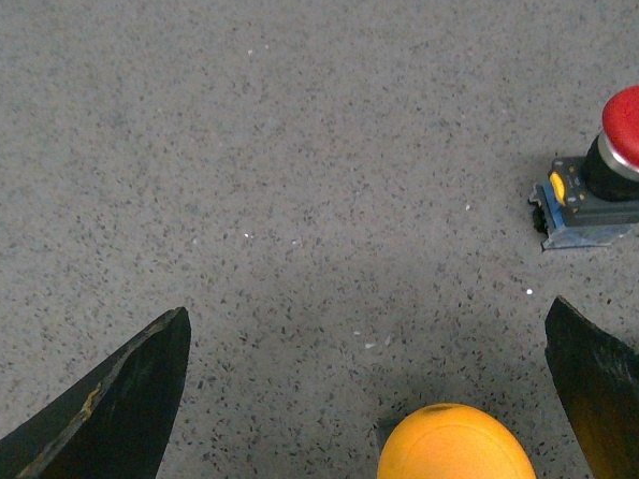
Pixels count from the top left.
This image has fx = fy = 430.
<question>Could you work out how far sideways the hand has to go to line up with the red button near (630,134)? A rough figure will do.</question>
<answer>right: 10 centimeters</answer>
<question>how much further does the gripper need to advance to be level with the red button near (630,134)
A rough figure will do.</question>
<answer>around 6 centimeters</answer>
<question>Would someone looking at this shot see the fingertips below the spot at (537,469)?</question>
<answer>no</answer>
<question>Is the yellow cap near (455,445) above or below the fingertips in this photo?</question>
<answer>below</answer>
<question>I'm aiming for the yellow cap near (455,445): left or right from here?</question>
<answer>right</answer>
